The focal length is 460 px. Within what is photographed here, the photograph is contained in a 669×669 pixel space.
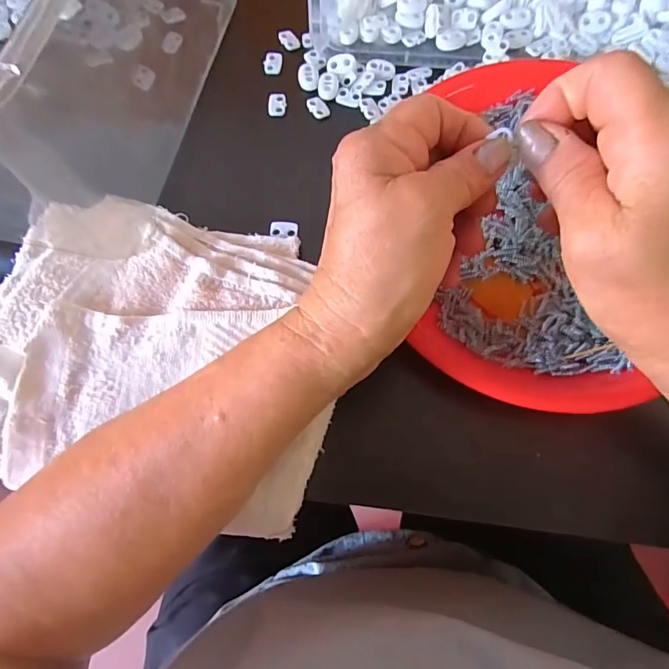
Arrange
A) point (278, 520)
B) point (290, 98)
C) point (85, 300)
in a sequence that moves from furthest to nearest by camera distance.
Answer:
point (290, 98), point (85, 300), point (278, 520)

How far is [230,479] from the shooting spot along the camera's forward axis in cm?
20.4

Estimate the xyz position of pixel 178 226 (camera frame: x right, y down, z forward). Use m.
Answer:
(-0.102, -0.071, 0.300)

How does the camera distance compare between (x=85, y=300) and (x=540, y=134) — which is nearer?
(x=540, y=134)

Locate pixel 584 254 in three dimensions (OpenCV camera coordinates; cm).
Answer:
(9.5, -3.0, 17.4)

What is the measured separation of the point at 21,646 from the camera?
0.613 ft

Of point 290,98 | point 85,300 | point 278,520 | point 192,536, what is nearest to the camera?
point 192,536

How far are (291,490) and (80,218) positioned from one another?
0.219m

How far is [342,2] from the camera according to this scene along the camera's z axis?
1.133 ft

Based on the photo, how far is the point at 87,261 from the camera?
291 millimetres

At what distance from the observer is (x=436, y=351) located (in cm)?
26.4

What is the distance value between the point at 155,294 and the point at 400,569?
27.6 centimetres

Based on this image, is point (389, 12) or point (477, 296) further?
point (389, 12)

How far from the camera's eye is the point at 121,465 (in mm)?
197

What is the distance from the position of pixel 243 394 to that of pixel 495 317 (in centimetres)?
16.9

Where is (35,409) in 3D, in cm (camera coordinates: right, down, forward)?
(-16.6, 4.2, 25.5)

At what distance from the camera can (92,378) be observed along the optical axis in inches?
10.31

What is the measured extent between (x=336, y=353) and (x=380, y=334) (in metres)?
0.020

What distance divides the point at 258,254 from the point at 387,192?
132mm

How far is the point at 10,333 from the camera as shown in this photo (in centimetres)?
27.1

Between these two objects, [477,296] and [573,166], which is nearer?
[573,166]

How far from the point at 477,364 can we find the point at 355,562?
8.09 inches

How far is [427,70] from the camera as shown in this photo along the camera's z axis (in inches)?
13.63
